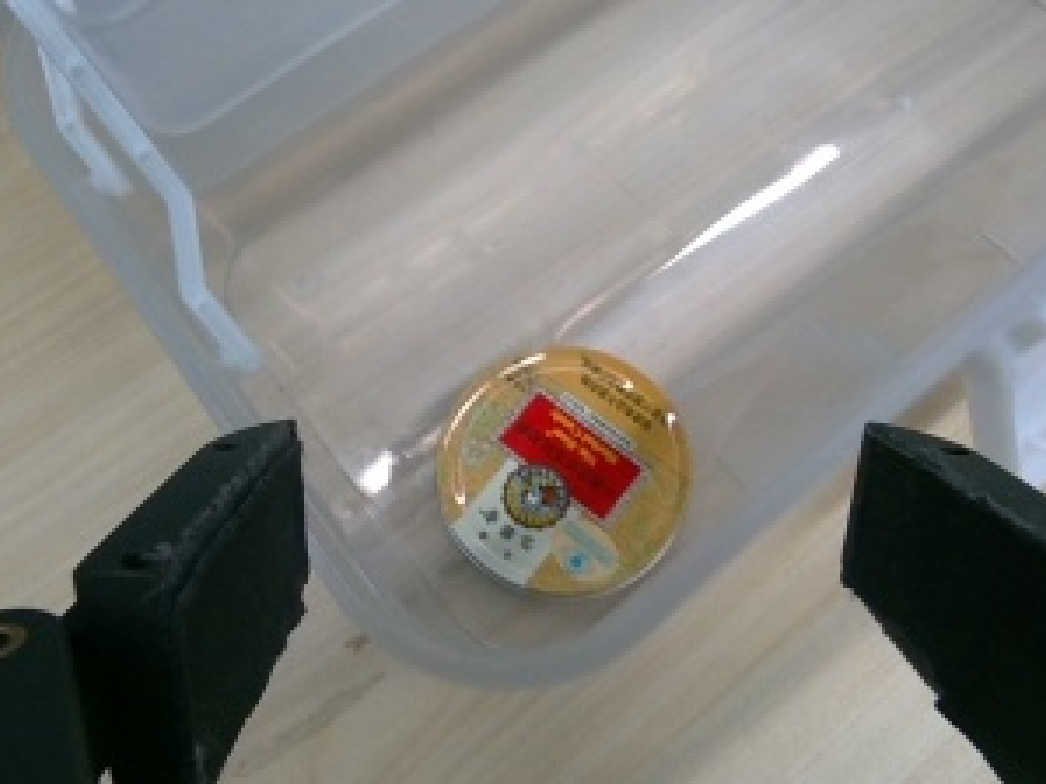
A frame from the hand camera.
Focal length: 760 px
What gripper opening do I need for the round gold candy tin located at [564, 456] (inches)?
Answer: approximately 2.7 in
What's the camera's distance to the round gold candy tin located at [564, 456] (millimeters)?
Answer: approximately 211 mm
